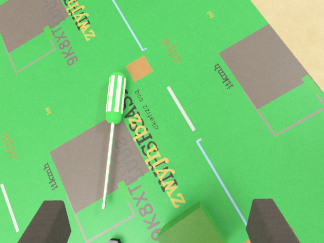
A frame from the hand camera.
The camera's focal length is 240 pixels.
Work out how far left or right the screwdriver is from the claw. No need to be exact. 4cm left
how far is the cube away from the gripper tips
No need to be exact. 7cm
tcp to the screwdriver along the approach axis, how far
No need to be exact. 12cm
